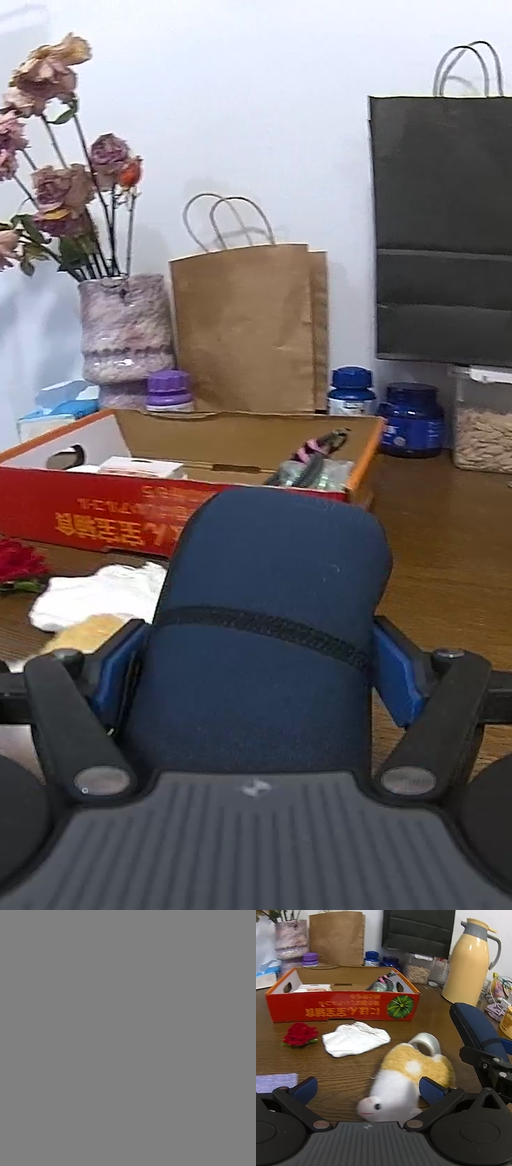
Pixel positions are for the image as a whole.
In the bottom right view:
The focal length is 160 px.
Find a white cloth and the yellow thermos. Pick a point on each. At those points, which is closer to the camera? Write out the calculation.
White cloth: at (354, 1039), depth ≈ 27.2 cm
Yellow thermos: at (470, 962), depth ≈ 37.3 cm
Comparison: 27.2 < 37.3
Closer to the camera: white cloth
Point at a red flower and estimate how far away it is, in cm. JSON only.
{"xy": [300, 1035], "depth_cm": 24.4}
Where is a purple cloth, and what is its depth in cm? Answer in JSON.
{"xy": [269, 1082], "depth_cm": 19.1}
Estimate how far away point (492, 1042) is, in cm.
13.3
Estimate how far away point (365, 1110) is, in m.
0.15
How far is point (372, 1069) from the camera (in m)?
0.24
